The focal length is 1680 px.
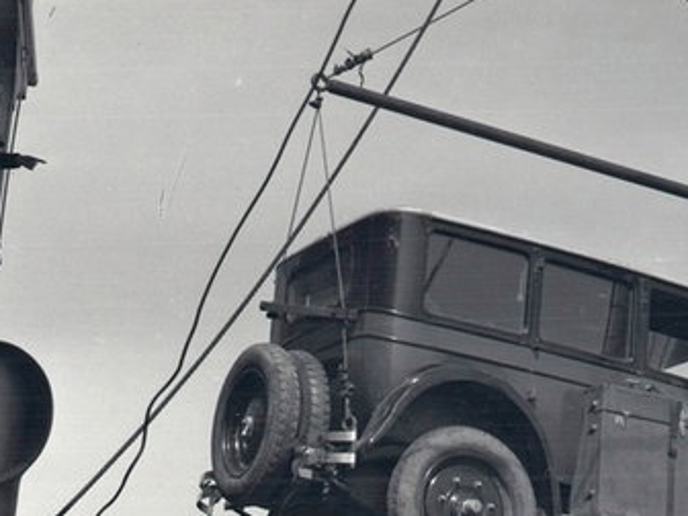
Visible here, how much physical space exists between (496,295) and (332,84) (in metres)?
2.02

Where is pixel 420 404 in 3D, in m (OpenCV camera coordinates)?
(0.48, 0.92, 10.62)

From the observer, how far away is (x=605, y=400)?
1111cm

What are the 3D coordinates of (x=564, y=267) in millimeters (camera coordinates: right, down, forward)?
(1476, 63, 11352)

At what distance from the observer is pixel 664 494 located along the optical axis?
11.2m

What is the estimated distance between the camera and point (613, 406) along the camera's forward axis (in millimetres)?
11140

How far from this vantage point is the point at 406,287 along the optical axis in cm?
1074

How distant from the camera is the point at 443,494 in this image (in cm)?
1031

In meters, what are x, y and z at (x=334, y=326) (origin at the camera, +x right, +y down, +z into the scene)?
(-0.06, 0.45, 10.91)

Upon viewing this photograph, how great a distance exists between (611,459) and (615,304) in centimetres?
113

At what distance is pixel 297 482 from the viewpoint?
33.2ft

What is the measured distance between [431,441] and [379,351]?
2.21 feet

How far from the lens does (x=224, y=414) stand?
10.7 m

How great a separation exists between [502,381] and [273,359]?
1.58 m

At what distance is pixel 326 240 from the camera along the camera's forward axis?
11385mm

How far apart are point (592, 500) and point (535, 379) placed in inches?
34.1

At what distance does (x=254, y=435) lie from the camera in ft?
34.3

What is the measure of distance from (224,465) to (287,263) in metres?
1.79
